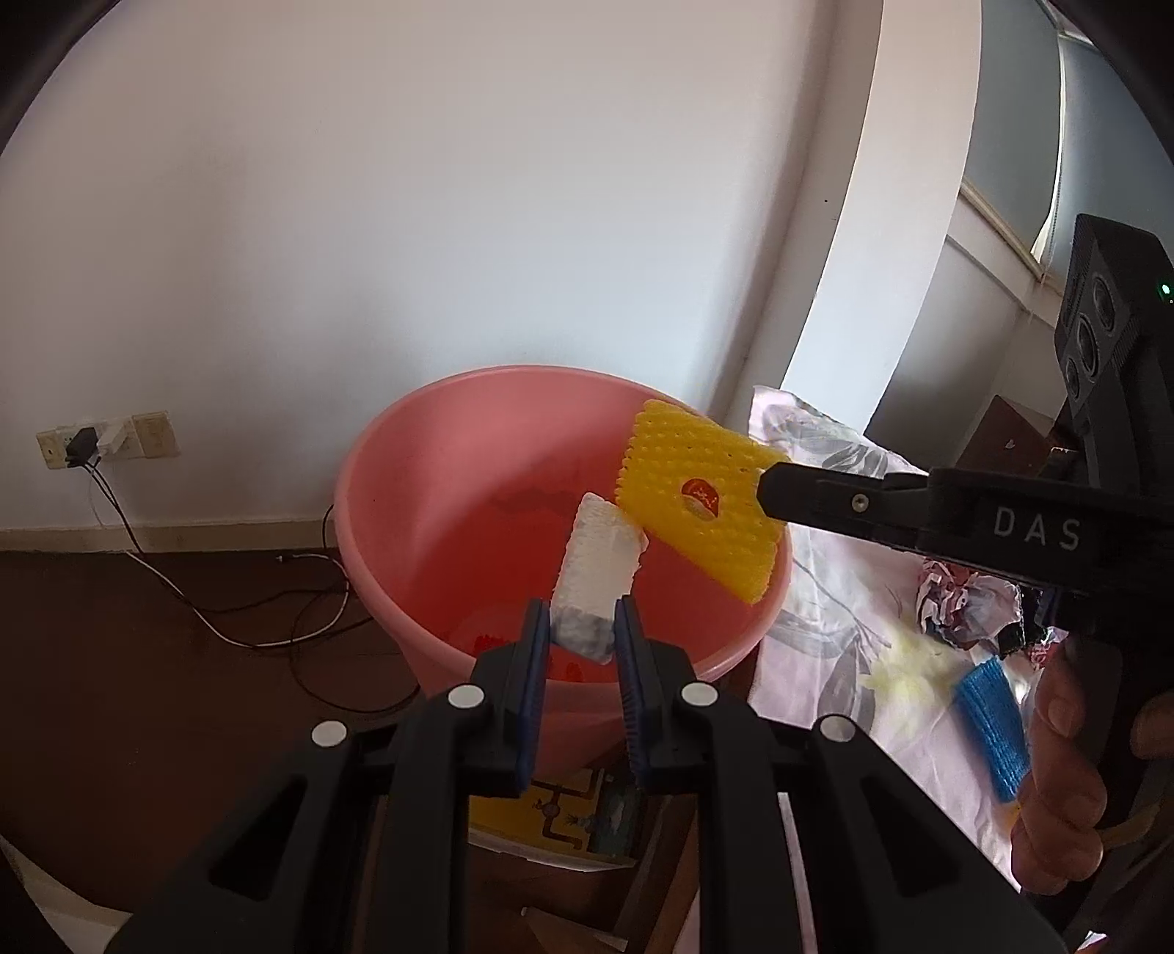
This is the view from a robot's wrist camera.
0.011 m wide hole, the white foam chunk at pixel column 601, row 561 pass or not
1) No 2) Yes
1)
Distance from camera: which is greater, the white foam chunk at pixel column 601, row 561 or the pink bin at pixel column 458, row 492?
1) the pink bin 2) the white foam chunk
1)
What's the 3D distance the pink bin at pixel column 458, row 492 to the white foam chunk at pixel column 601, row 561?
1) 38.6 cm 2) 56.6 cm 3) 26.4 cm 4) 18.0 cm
4)
